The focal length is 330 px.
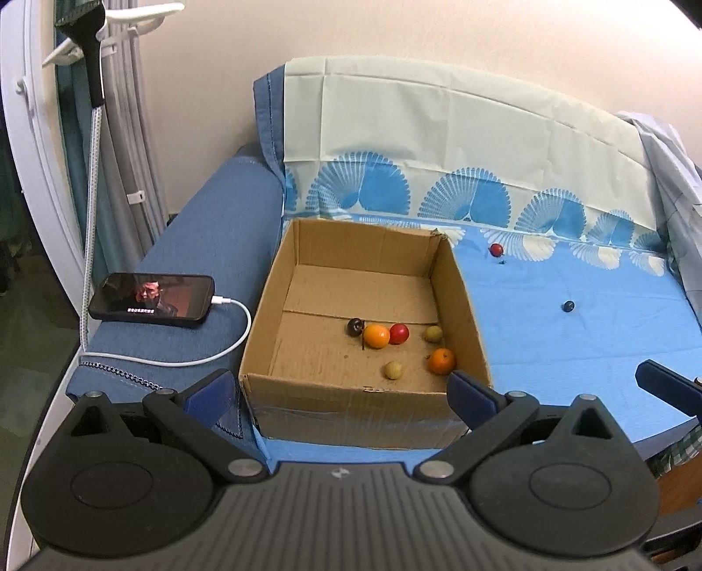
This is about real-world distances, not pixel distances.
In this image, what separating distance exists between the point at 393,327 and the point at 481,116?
60.1 centimetres

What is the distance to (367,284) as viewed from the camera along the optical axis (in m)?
0.610

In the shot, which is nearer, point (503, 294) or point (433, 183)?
point (503, 294)

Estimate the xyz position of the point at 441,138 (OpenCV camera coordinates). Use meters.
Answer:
(0.245, -0.387, 0.722)

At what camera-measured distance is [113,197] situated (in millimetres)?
689

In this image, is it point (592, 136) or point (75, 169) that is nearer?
point (75, 169)

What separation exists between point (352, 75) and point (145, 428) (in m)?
0.800

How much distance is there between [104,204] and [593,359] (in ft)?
3.951

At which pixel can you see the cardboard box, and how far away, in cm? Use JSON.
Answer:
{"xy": [307, 398], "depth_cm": 33.6}

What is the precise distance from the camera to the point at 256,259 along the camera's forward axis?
1.701 feet

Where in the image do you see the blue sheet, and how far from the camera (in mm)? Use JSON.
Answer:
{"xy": [571, 352], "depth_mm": 526}

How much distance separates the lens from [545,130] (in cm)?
69.3

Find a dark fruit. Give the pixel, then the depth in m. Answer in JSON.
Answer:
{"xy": [568, 306], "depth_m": 0.606}

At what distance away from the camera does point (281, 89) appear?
663 millimetres

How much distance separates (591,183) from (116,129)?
1335 mm

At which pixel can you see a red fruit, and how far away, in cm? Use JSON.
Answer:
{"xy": [496, 249], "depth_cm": 74.1}

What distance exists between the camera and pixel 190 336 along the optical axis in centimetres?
33.6

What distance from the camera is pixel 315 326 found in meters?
0.525

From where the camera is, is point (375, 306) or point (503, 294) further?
point (503, 294)

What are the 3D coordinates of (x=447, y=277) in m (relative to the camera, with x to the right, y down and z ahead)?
(0.178, -0.030, 0.540)

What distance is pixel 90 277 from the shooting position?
615 millimetres
